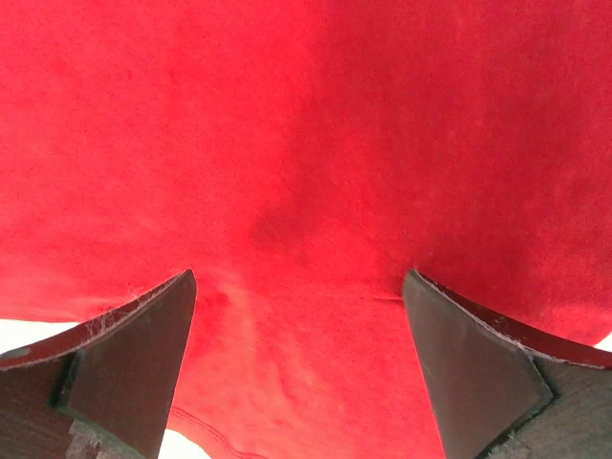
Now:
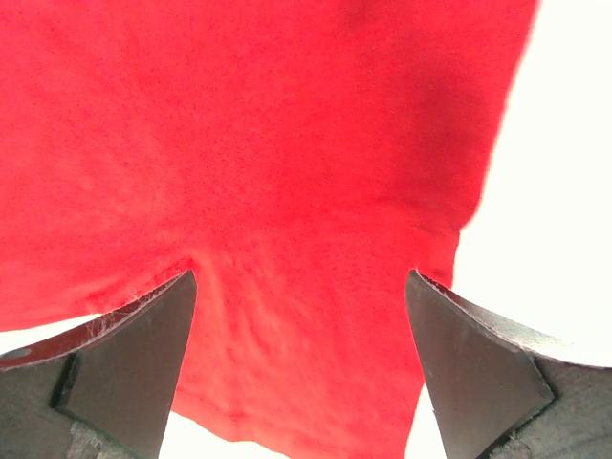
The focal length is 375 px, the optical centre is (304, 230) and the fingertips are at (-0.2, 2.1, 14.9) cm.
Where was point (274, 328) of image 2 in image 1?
[308, 385]
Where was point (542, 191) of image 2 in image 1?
out of view
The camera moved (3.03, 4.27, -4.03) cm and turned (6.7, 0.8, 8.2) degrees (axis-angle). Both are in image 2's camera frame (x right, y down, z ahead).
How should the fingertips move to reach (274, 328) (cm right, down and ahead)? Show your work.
In image 1: (308, 385)
Lens distortion: small
Corrected for the turn = (308, 385) rotated by (-6.7, -0.8, -8.2) degrees = (329, 437)
Parallax in y = 437 - 328 = 109 px
Pixels from centre = 437 - 230 = 207 px
Depth = (focal length * move down - pixels from centre * move ahead) / parallax = (375 * 4.27 - 207 * (-4.03)) / 109 = (1601.25 - (-834.21)) / 109 = 2435.46 / 109 = 22.3 cm
Right of the camera = (x - centre x) * depth / focal length = (274 - 304) * 22.3 / 375 = -1.8 cm
Down from the camera = (y - centre y) * depth / focal length = (328 - 230) * 22.3 / 375 = 5.8 cm
From the fingertips = (right, down, depth) - fingertips = (-1.8, 5.8, 22.3) - (-0.2, 2.1, 14.9) = (-1.6, 3.7, 7.4) cm
Between the fingers? no
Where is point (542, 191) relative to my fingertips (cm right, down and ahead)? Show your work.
In image 1: out of view, so can't triangulate
Estimated depth ≈ 17.0 cm
Right of the camera = (x - centre x) * depth / focal length = (542 - 304) * 17.0 / 375 = 10.8 cm
Down from the camera = (y - centre y) * depth / focal length = (191 - 230) * 17.0 / 375 = -1.8 cm
From the fingertips = (right, down, depth) - fingertips = (10.8, -1.8, 17.0) - (-0.2, 2.1, 14.9) = (11.0, -3.9, 2.1) cm
Between the fingers? no
